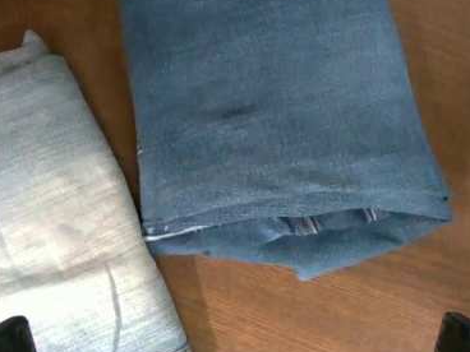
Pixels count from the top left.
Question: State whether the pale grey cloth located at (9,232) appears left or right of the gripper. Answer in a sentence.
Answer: In this image, the pale grey cloth located at (9,232) sits on the gripper's left.

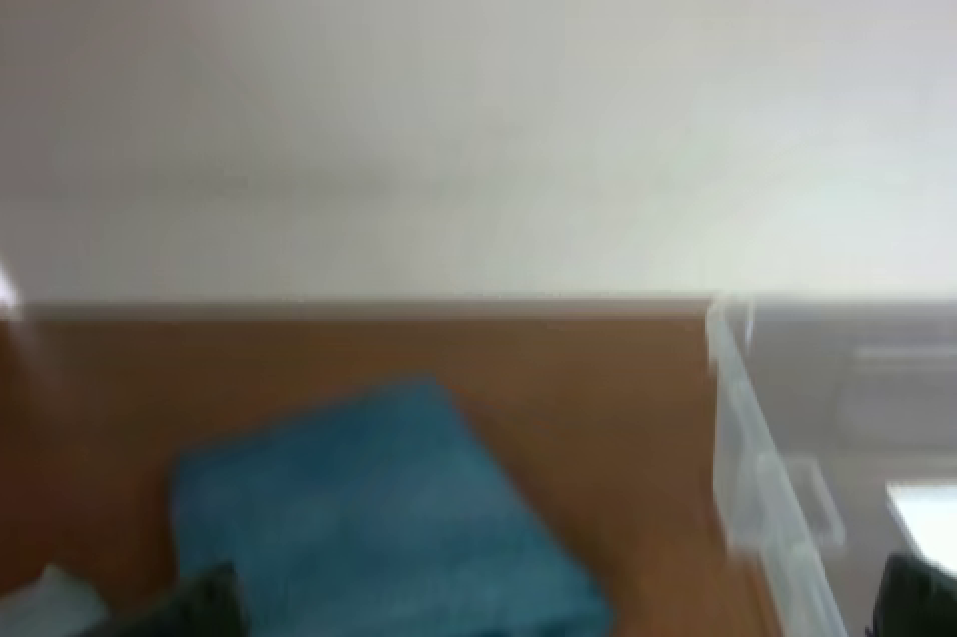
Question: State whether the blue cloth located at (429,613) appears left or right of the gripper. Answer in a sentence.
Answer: In this image, the blue cloth located at (429,613) sits on the gripper's left.

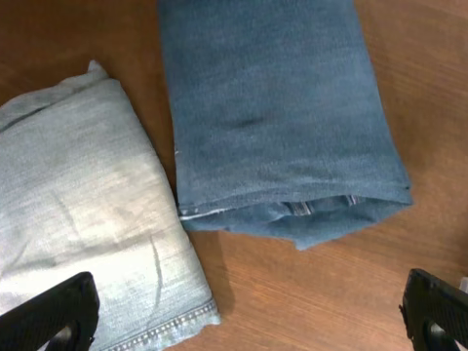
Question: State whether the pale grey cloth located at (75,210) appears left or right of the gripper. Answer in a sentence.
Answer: In this image, the pale grey cloth located at (75,210) sits on the gripper's left.

